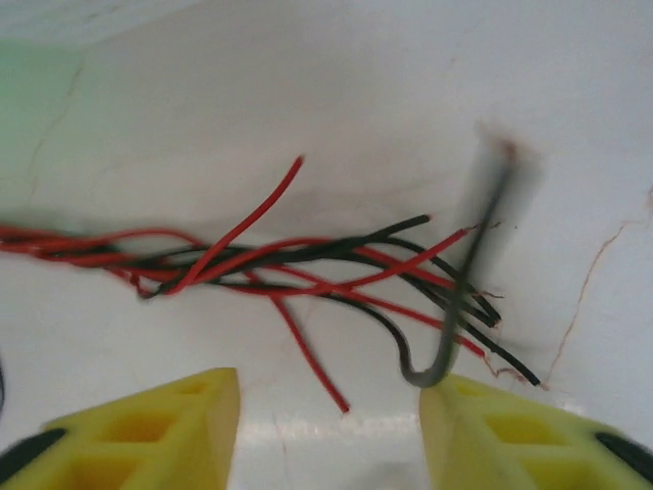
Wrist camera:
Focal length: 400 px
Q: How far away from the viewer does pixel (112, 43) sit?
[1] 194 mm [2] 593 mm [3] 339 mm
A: 1
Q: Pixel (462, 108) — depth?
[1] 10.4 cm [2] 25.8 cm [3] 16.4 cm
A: 3
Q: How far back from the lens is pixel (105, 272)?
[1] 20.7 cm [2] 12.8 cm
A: 1
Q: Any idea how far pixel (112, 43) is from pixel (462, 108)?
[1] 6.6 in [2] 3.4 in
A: 1
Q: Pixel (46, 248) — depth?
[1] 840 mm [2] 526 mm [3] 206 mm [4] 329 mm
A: 3
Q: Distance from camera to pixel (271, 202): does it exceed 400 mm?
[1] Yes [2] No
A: 2
